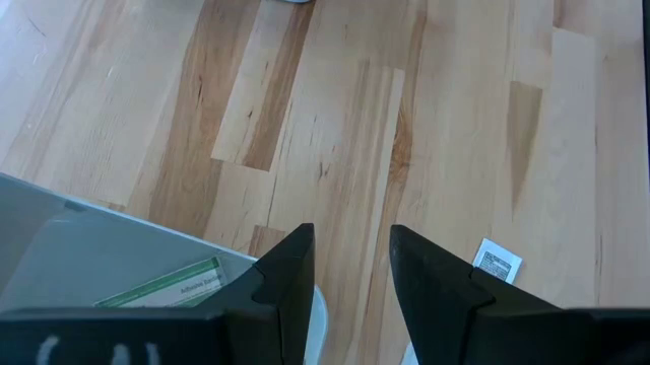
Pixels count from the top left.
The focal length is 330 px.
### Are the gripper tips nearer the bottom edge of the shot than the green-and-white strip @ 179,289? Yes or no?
No

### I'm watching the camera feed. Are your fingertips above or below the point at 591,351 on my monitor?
Above

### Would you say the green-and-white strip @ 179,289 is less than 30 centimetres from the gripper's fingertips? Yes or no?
Yes

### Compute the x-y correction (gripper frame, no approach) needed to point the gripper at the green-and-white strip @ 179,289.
Left: 10.6 centimetres and down: 8.0 centimetres

